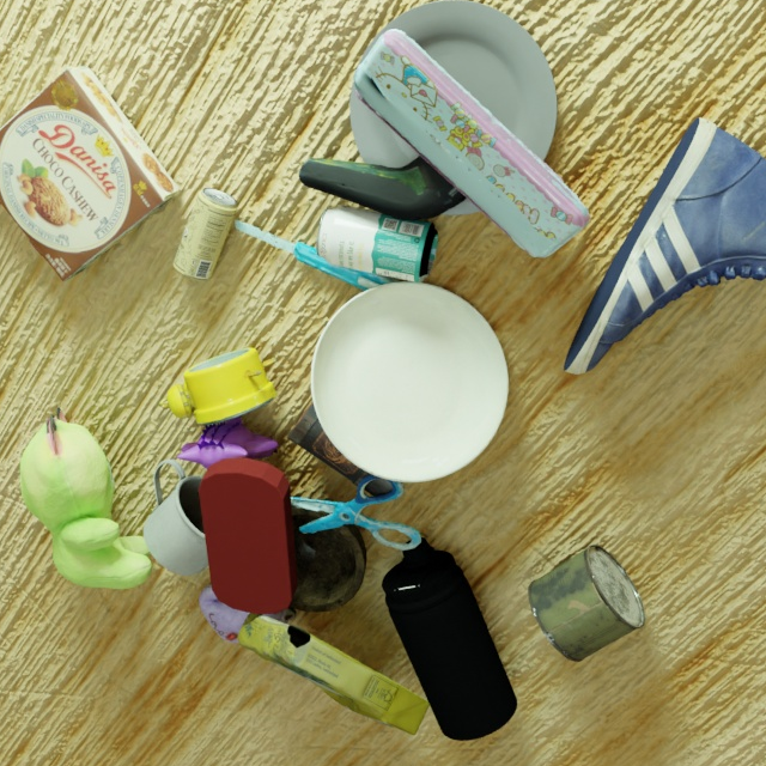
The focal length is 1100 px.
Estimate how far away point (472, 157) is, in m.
0.83
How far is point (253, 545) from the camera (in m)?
1.04
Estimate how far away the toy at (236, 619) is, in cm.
118.7
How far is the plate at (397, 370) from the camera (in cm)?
100.4
